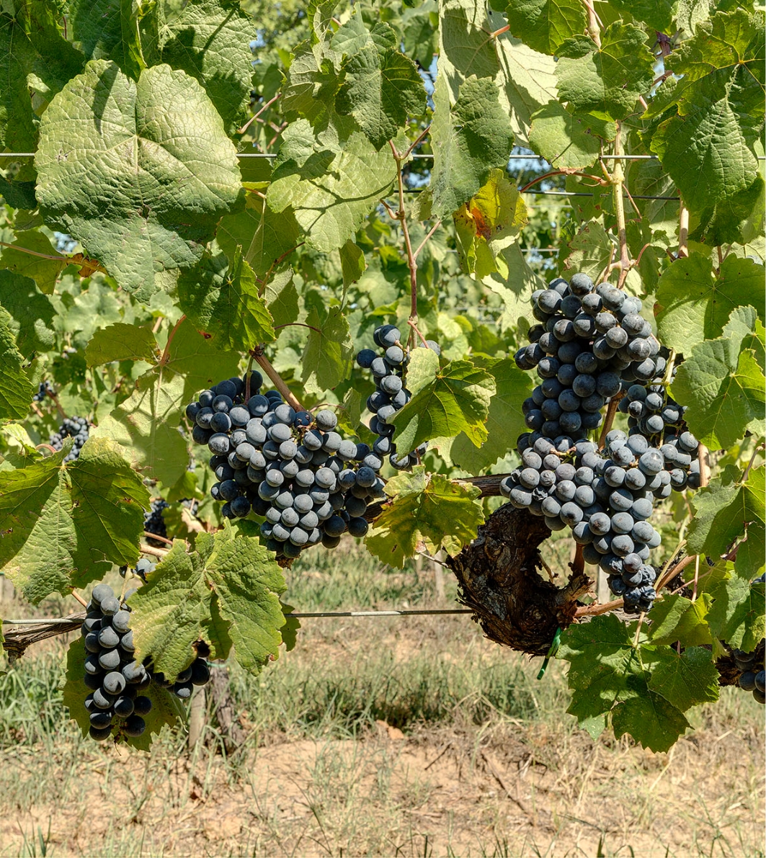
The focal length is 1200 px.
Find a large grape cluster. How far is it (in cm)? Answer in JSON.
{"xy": [573, 408], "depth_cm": 85.1}
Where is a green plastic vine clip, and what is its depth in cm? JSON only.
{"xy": [550, 653], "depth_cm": 96.0}
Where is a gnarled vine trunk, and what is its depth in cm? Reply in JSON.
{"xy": [514, 583], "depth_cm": 97.9}
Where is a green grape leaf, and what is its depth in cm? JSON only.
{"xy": [136, 170], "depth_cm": 76.8}
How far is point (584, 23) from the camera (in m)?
0.861
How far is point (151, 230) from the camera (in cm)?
77.4
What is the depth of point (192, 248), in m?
0.782
